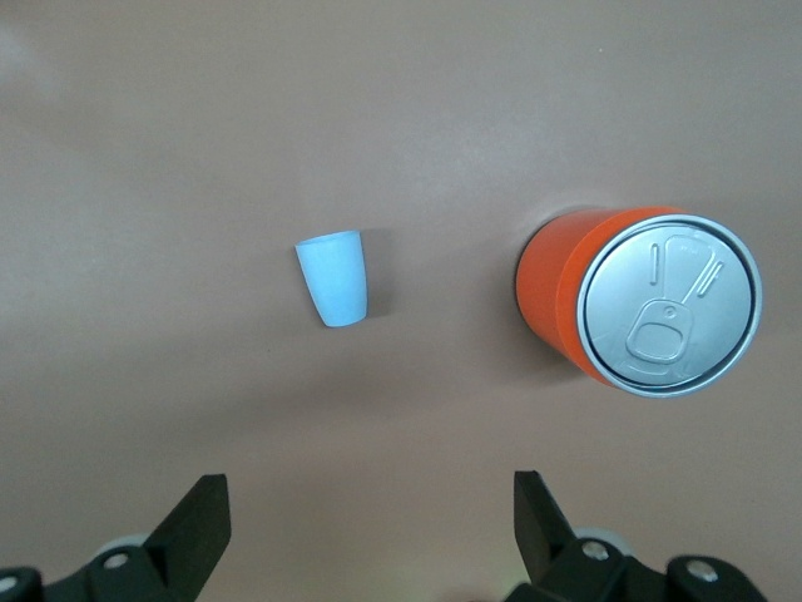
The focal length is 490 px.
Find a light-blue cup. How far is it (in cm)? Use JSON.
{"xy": [332, 260], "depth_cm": 55.8}
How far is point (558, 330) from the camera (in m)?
0.49
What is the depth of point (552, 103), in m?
0.58
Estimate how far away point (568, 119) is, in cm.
58.6
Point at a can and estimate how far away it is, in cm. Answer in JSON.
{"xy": [644, 294], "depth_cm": 43.8}
